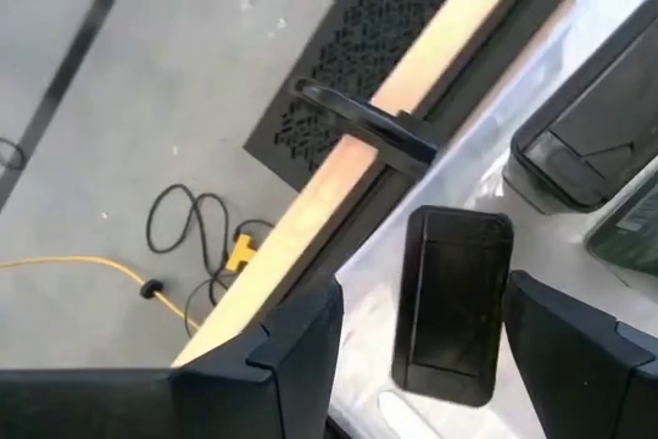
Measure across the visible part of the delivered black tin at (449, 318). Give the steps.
Physical size ≈ 5.6 cm
Edge pixels: (439, 398), (463, 210)
Size in pixels = sqrt((463 - 439)^2 + (398 - 210)^2) = 190 px
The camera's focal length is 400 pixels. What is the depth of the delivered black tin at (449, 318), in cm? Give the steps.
Distance = focal length * physical size / size in pixels = 400 * 5.6 / 190 = 11.8 cm
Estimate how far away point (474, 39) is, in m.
0.184
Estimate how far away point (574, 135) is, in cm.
10.4
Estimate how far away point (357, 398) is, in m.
0.215
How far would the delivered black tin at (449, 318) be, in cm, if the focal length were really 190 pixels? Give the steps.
Distance = focal length * physical size / size in pixels = 190 * 5.6 / 190 = 5.6 cm
